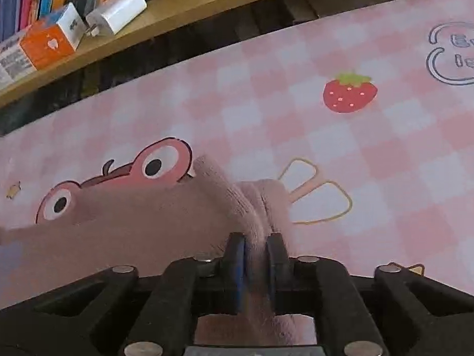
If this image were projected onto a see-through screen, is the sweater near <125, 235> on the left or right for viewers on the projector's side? left
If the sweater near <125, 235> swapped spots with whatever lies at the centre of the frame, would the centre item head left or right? left
